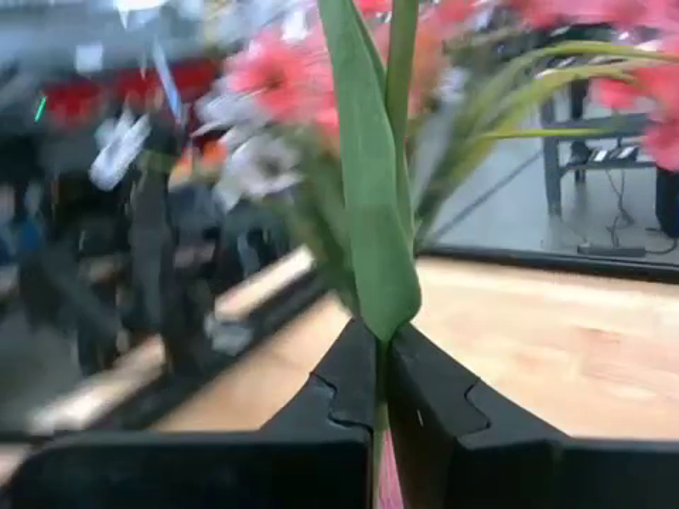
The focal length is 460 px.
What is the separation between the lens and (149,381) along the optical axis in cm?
58.3

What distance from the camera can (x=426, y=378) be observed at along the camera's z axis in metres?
0.07

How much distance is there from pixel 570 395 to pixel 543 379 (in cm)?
3.1

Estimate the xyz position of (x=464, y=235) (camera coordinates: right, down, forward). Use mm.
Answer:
(769, -116, 2799)

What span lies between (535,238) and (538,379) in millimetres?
2527

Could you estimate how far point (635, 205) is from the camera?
2570 mm

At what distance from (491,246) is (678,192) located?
2092 millimetres

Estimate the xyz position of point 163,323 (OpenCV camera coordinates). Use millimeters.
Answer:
(-211, 83, 547)

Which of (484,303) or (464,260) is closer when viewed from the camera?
(484,303)

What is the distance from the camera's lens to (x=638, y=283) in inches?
21.64

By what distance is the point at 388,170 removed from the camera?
9.8 centimetres

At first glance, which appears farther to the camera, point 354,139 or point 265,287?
point 265,287

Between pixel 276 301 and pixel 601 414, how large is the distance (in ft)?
1.52

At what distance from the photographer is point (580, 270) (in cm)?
60.1

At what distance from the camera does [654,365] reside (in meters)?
0.43

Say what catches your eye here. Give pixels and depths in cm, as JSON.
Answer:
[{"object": "incoming leaf", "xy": [368, 184], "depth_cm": 9.9}]

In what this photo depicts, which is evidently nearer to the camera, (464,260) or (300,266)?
(464,260)

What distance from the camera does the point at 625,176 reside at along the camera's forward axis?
2.71 meters
